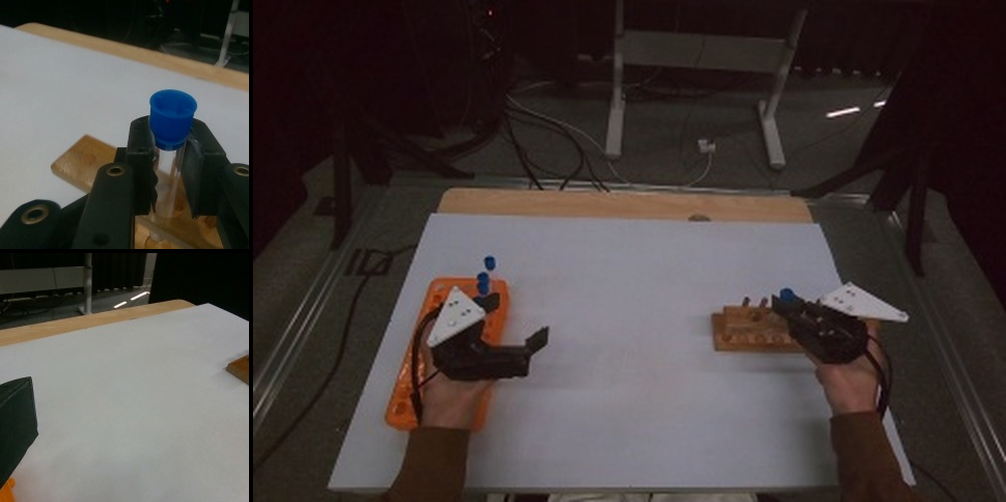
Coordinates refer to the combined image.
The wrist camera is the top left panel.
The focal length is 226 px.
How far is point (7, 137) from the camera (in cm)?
28.2
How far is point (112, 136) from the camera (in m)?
0.284
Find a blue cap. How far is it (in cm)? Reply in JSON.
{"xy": [172, 117], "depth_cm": 6.6}
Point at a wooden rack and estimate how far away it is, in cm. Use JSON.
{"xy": [80, 160], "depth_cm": 14.7}
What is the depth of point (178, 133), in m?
0.070
